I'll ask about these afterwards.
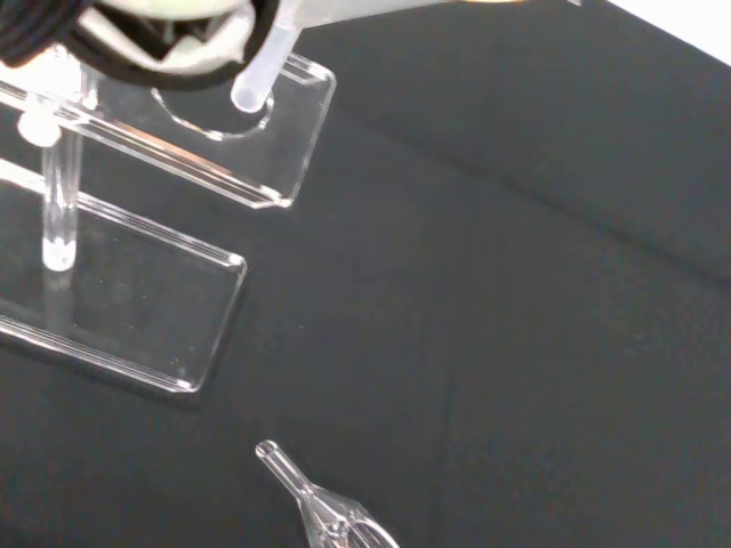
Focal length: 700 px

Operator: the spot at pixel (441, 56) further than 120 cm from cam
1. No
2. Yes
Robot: 1. No
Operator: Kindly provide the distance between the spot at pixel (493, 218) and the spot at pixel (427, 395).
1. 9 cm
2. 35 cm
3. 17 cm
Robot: 3. 17 cm
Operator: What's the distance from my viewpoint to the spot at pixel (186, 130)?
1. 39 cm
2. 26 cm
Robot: 2. 26 cm
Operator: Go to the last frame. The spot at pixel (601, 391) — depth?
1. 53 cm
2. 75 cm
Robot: 1. 53 cm
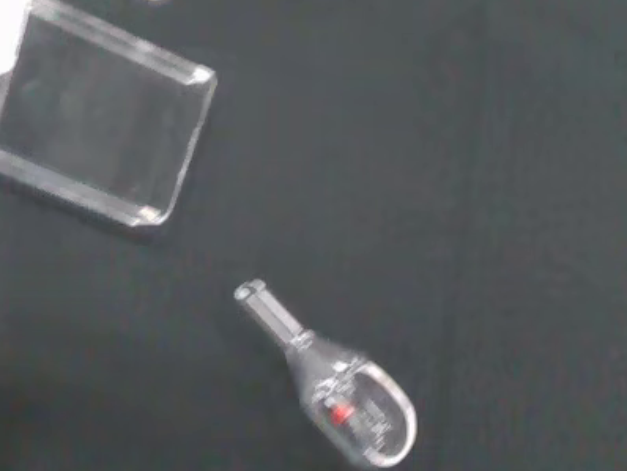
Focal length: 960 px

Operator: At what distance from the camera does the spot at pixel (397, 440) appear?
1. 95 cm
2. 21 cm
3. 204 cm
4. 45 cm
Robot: 4. 45 cm
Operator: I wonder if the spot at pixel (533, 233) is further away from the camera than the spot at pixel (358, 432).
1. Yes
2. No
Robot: 1. Yes
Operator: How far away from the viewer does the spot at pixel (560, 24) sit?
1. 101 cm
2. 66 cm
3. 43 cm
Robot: 2. 66 cm
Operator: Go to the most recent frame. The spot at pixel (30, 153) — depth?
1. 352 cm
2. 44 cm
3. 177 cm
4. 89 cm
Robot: 2. 44 cm
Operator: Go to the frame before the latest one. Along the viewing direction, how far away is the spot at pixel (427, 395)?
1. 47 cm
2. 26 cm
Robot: 1. 47 cm
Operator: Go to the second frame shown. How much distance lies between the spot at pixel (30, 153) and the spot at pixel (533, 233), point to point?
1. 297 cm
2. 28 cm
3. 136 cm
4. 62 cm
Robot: 2. 28 cm
